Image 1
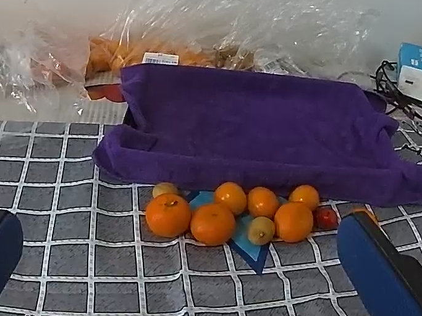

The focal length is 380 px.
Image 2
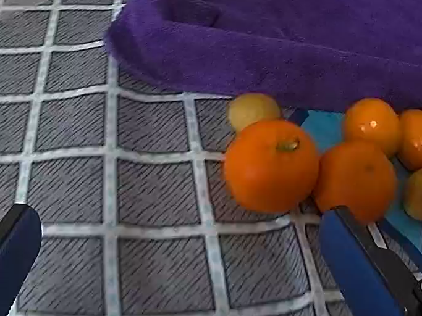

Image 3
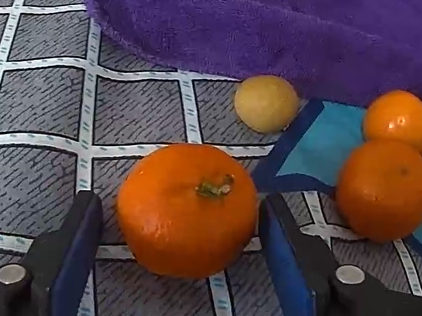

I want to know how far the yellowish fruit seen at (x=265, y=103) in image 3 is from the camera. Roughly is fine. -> 145 mm
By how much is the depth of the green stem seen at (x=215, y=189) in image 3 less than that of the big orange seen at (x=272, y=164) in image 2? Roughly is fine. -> 47 mm
